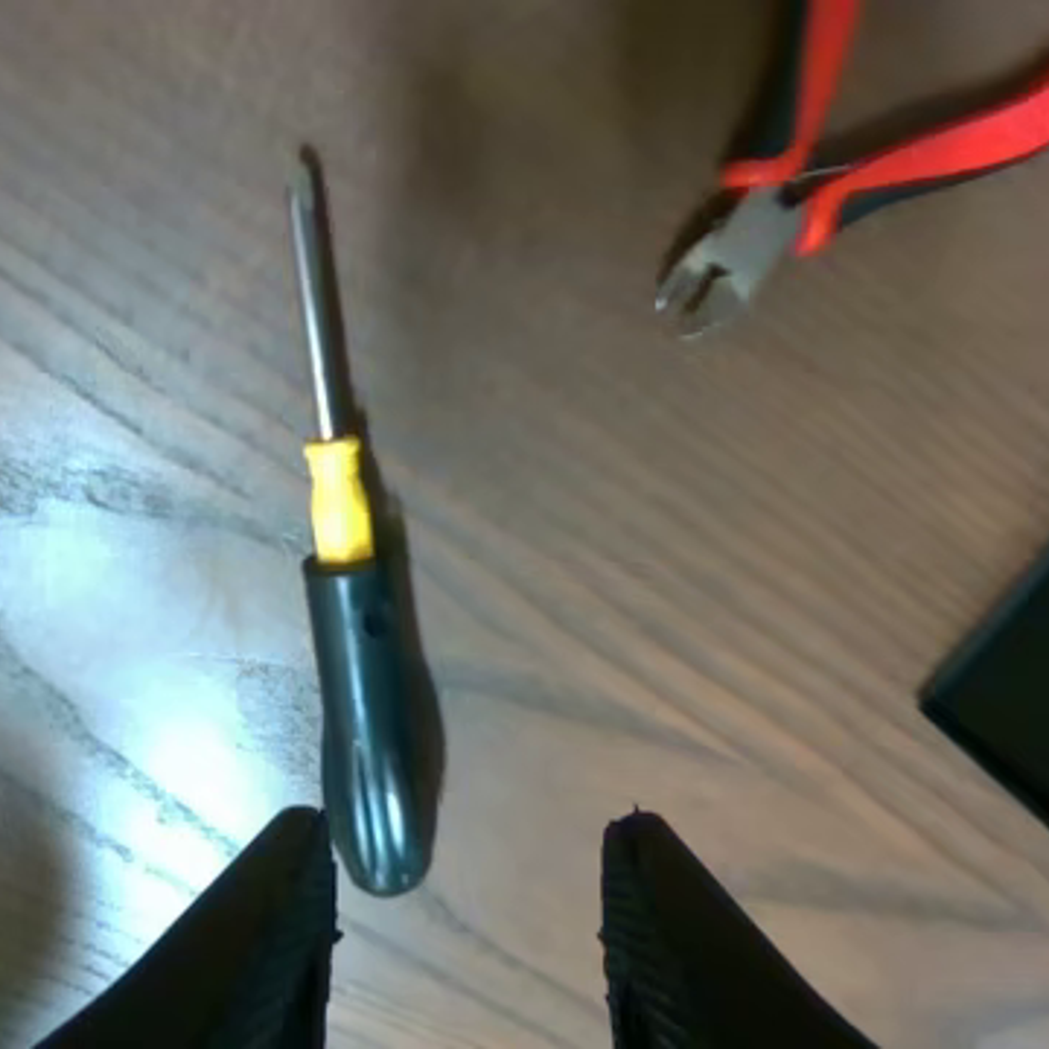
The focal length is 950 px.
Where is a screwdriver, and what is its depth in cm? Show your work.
Position in the image: (362, 645)
Opposite edges: (323, 183), (385, 891)
Size in pixels = √((385 − 323)² + (891 − 183)²) = 711 px
Real size ≈ 14.2 cm
Distance = focal length × real size ÷ size in pixels = 950 × 14.2 ÷ 711 = 19.0 cm
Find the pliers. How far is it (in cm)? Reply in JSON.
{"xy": [782, 205], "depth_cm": 17.8}
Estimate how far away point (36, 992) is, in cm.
21.9
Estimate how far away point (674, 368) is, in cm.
19.3
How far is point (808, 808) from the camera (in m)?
0.230
